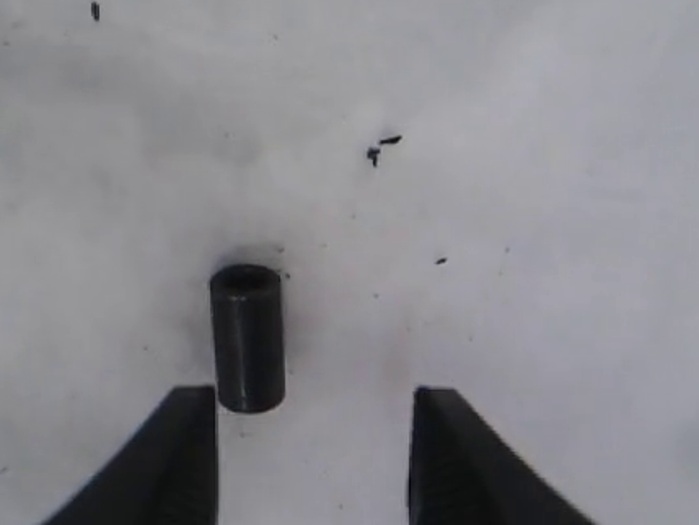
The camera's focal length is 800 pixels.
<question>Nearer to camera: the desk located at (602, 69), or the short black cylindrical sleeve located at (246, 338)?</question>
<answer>The short black cylindrical sleeve.</answer>
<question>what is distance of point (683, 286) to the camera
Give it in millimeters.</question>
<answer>Around 269 mm.</answer>
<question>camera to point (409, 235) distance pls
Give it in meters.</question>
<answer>Around 0.219 m.</answer>
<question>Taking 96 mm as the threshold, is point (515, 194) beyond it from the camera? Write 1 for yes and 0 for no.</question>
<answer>1</answer>
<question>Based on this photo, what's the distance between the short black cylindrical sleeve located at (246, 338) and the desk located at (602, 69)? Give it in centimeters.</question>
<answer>Around 12.1 cm.</answer>
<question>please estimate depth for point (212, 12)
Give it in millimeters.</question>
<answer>Around 174 mm.</answer>
